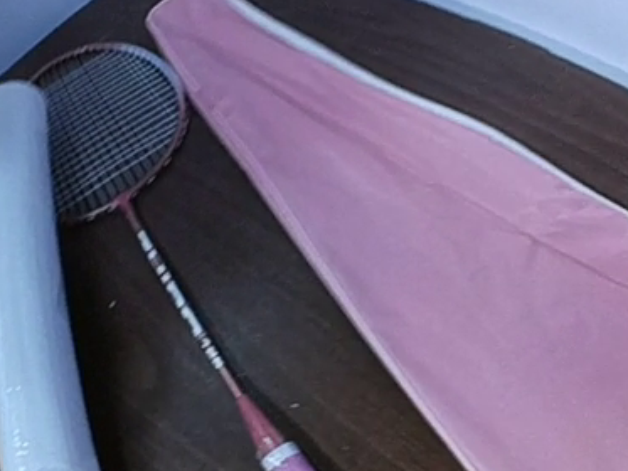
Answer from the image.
(1) In this picture, how far from the camera is the spot at pixel (307, 470)?
Solution: 0.309 metres.
(2) Find the distance between the spot at pixel (374, 46) and the camera.
Solution: 0.509 metres.
(3) Please report the distance between the lens and the spot at pixel (403, 89).
Solution: 0.475 metres.
(4) Work out which of the spot at pixel (379, 46) and the spot at pixel (127, 369) is closer to the camera.
Solution: The spot at pixel (127, 369).
(5) Distance from camera: which is greater, the spot at pixel (366, 254) or the spot at pixel (239, 111)?
Solution: The spot at pixel (239, 111).
